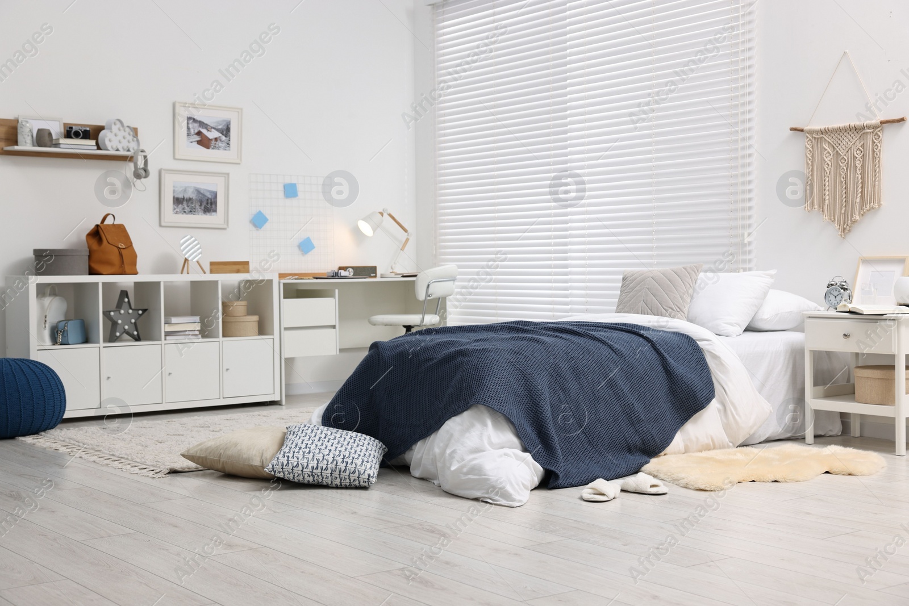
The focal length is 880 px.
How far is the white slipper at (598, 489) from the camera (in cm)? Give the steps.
Edge pixels: (582, 490), (620, 490)
Actual size across the line of sight ~ 13.2 cm
Size in the image = 620 - 582 = 38 px
Distance = focal length * actual size / size in the image = 880 * 13.2 / 38 = 305.7 cm
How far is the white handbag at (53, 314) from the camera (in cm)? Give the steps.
Edge pixels: (51, 284), (51, 345)
Actual size across the line of sight ~ 32.8 cm
Size in the image = 345 - 284 = 61 px
Distance = focal length * actual size / size in the image = 880 * 32.8 / 61 = 473.2 cm
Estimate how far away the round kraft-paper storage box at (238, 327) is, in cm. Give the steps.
Edge pixels: (222, 326), (258, 325)
Actual size across the line of sight ~ 22.1 cm
Size in the image = sqrt((258 - 222)**2 + (326 - 325)**2) = 36 px
Distance = focal length * actual size / size in the image = 880 * 22.1 / 36 = 540.2 cm
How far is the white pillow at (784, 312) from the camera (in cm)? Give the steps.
Edge pixels: (746, 328), (822, 308)
Actual size across the line of sight ~ 38.6 cm
Size in the image = sqrt((822 - 746)**2 + (328 - 308)**2) = 79 px
Distance = focal length * actual size / size in the image = 880 * 38.6 / 79 = 430.0 cm
